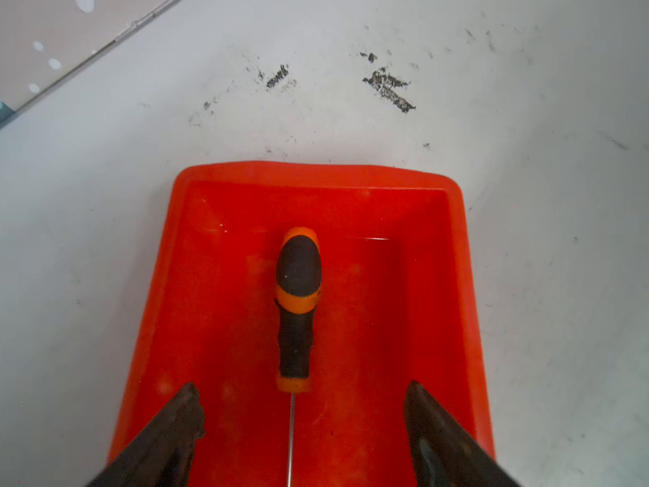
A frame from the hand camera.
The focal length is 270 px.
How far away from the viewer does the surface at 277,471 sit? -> Approx. 14 centimetres
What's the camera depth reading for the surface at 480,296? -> Approx. 17 centimetres
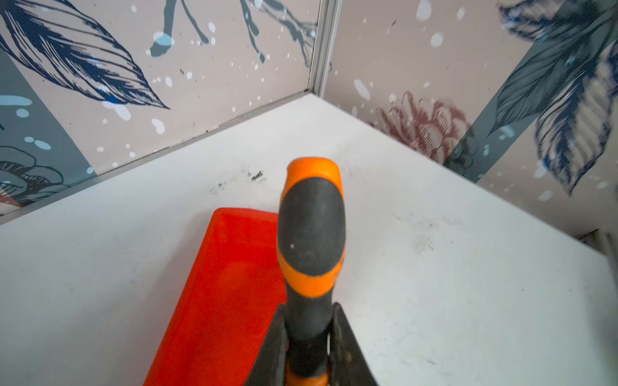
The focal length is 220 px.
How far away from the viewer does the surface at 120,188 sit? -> Approx. 32 centimetres
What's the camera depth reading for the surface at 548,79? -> Approx. 39 centimetres
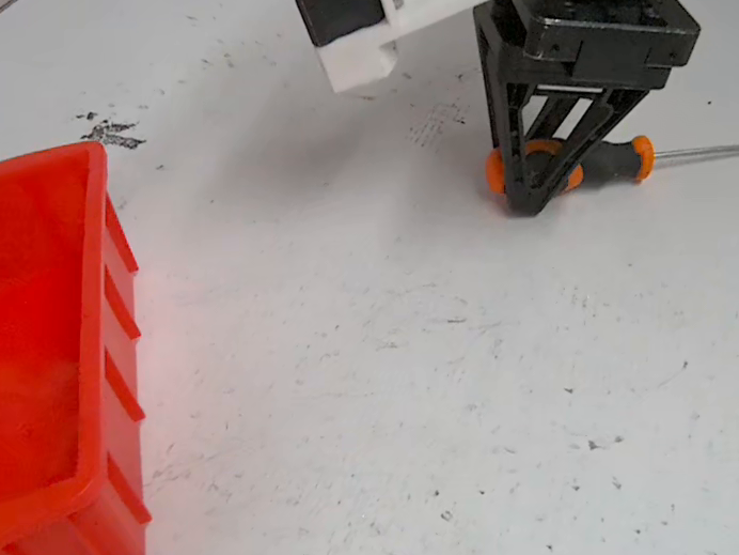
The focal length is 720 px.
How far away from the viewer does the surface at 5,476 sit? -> Approx. 28 centimetres
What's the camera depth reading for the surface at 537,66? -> Approx. 29 centimetres
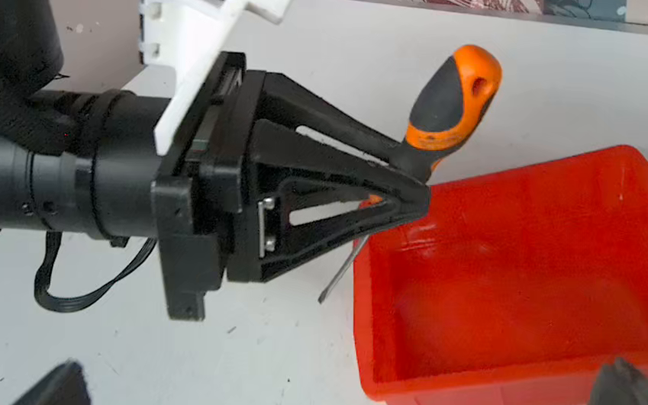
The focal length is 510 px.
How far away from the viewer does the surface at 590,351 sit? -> Approx. 33 centimetres
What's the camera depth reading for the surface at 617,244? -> Approx. 36 centimetres
